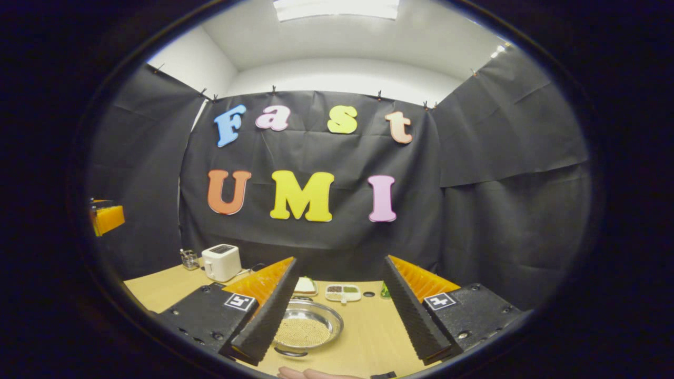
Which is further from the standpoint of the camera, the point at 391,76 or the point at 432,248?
the point at 391,76

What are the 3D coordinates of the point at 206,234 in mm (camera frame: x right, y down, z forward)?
(-853, 299, 817)

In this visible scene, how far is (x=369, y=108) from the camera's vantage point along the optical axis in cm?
116.1

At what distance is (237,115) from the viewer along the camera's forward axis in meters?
0.946

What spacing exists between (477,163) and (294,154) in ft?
3.638

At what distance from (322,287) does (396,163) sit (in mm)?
950

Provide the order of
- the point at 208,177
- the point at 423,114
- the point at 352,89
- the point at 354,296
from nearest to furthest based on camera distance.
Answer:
the point at 354,296, the point at 208,177, the point at 423,114, the point at 352,89

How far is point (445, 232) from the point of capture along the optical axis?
907 millimetres

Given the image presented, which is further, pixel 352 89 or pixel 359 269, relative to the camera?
pixel 352 89

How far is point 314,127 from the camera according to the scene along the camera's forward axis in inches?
42.04

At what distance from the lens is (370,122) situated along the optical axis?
1125mm

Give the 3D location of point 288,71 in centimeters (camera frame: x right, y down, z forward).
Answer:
(-63.6, -176.7, 154.1)

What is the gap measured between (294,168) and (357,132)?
51.1 cm

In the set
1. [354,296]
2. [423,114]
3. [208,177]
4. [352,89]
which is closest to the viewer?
[354,296]

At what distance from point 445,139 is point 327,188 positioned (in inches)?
37.59

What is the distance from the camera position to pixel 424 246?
3.075ft

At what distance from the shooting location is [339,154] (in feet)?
3.453

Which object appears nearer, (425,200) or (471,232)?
(471,232)

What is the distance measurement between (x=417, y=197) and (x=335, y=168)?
570 mm

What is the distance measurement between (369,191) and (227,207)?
89.1 cm

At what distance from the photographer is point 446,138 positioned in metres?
1.002

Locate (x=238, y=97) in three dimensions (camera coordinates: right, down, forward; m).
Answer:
(-0.841, -0.921, 1.013)

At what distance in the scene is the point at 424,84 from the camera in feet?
4.943
